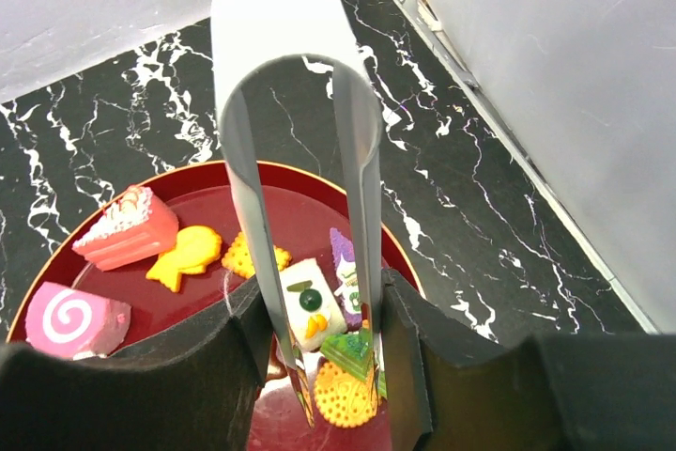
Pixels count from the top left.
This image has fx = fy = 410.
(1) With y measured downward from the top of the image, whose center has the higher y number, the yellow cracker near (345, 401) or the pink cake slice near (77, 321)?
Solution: the yellow cracker
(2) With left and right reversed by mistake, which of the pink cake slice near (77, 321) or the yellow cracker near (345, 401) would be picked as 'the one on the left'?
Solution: the yellow cracker
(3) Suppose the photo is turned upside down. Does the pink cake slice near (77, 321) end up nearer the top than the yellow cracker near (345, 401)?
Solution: no
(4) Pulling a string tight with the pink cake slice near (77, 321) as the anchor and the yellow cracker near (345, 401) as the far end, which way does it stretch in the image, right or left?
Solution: right
